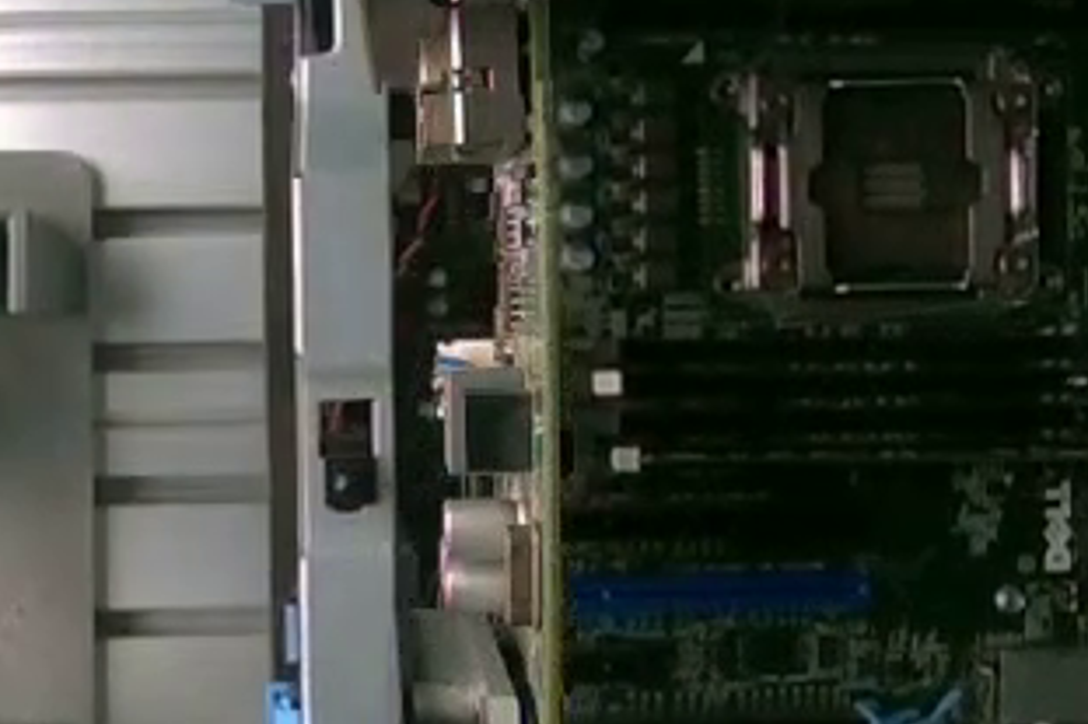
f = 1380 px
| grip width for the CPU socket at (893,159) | 8 centimeters |
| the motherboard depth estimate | 39 centimeters |
